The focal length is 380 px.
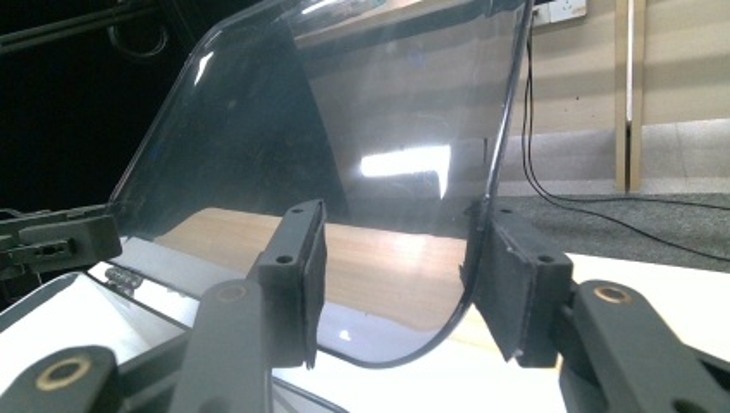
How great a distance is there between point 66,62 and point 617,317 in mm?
1442

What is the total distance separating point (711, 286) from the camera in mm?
201

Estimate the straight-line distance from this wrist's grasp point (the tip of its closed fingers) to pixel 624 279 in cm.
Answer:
18.7

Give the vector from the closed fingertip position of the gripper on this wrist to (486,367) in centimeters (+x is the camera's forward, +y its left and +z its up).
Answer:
(6.7, -5.0, -7.1)

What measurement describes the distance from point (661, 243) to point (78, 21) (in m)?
1.79

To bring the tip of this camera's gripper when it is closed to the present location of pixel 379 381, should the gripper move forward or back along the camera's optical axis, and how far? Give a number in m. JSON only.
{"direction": "forward", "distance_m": 0.079}

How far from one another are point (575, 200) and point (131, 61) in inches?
61.12

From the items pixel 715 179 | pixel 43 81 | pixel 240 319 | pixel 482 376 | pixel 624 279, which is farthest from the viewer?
pixel 715 179

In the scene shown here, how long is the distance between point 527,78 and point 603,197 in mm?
489

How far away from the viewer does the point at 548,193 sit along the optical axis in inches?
53.63

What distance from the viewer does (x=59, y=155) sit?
42.22 inches

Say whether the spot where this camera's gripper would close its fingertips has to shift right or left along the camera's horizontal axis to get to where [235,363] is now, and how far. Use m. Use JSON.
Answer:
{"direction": "left", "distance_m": 0.028}

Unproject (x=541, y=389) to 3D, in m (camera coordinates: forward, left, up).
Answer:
(0.163, -0.078, -0.081)

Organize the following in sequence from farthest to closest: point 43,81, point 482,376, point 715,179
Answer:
point 715,179
point 43,81
point 482,376

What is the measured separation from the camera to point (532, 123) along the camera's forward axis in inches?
47.29

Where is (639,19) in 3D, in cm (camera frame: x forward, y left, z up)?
(93.0, -69.0, 46.7)

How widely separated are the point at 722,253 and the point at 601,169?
0.48 metres

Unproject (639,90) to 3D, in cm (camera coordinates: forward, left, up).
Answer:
(102.2, -75.8, 31.9)

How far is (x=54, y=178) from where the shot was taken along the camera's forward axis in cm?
106.6

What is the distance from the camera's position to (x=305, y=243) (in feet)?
0.28

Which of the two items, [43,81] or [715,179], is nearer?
[43,81]

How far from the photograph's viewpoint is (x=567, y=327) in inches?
2.71

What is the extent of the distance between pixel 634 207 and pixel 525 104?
470 mm

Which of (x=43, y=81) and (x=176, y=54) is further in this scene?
(x=176, y=54)

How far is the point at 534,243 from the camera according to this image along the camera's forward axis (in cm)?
7.9

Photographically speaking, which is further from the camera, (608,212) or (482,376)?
(608,212)

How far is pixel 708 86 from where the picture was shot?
3.121ft
